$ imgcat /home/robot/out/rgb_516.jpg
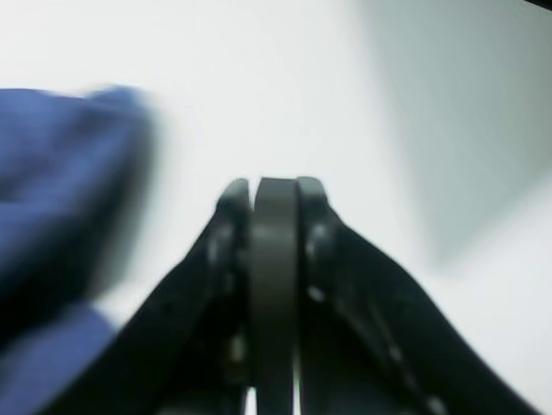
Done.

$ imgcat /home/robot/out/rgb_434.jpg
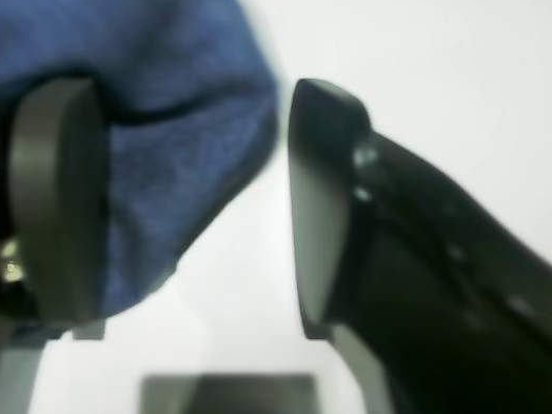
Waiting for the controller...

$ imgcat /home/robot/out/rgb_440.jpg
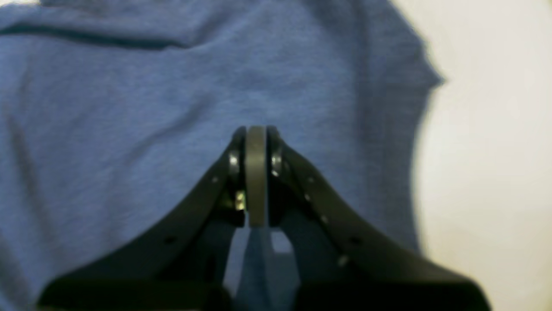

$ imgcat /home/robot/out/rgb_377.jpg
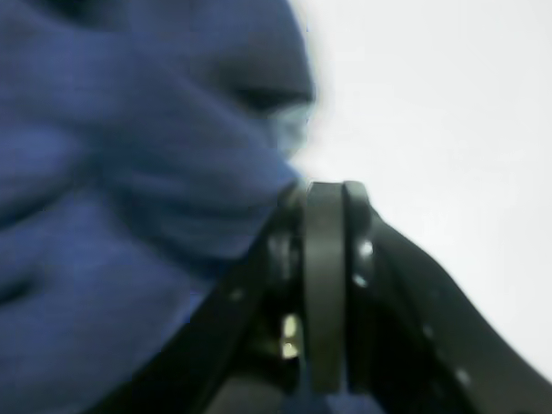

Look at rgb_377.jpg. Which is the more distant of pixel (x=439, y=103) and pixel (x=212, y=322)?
Pixel (x=439, y=103), by depth.

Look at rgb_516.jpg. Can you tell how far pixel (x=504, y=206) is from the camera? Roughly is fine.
That's 25 cm.

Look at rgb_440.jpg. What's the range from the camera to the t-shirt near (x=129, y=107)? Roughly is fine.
Around 18 cm.

